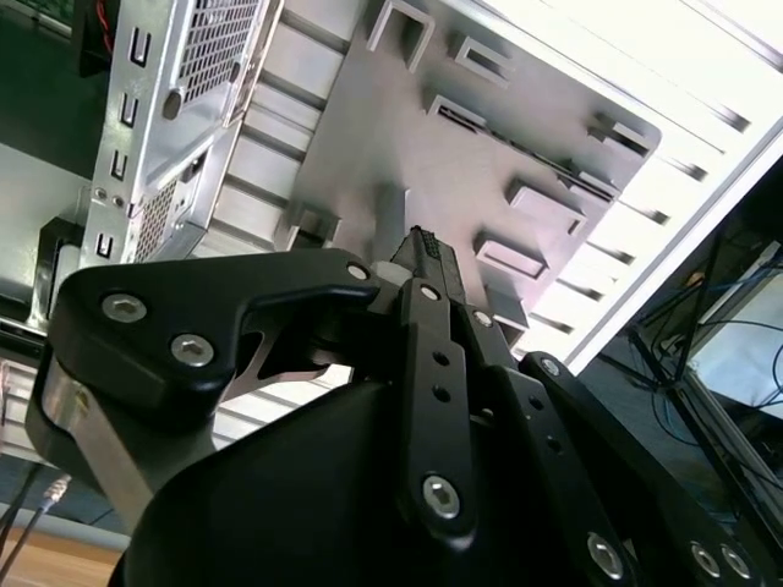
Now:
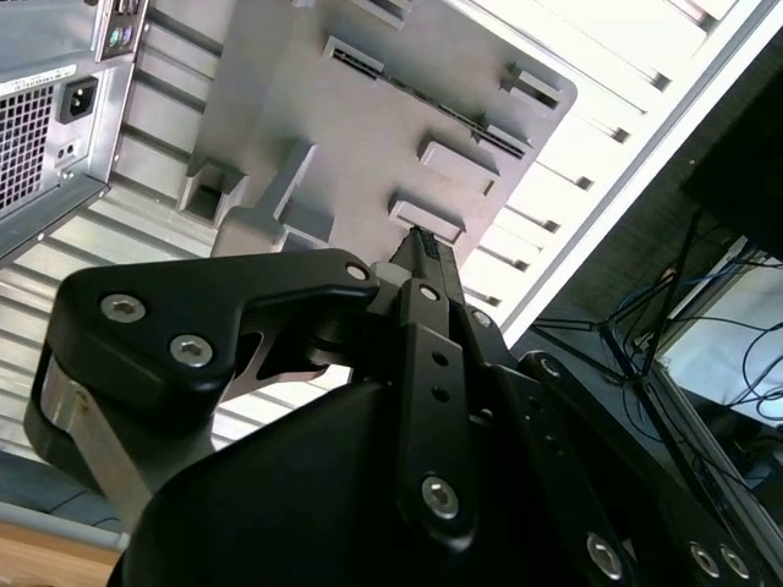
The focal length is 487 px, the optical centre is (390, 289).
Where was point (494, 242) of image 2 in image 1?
[573, 275]
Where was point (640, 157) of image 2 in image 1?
[716, 194]
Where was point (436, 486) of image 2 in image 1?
on the gripper
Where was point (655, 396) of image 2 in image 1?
[687, 401]
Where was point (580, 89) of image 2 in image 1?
[664, 134]
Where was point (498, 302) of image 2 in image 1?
[571, 330]
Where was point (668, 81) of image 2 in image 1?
[748, 123]
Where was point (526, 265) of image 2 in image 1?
[600, 295]
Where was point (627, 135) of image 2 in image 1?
[704, 173]
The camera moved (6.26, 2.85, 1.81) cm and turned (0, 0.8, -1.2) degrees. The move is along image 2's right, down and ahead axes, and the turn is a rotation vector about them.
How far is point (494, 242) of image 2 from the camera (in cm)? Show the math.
Same point in image 1: (573, 275)
Lens distortion: small
Without the rotation = (573, 275) rotated by (0, -0.8, 1.2) degrees = (566, 279)
Shift in x = 566 - 494 = 72 px
Pixels from centre = 566 - 390 = 176 px
Depth = (focal length * move right - pixels from centre * move ahead) / shift = (487 * 6.26 - 176 * 1.81) / 72 = (3048.62 - 318.56) / 72 = 2730.06 / 72 = 37.9 cm
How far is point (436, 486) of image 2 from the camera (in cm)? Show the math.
Same point in image 1: it moves with the camera, so can't triangulate
Depth ~ 6.8 cm
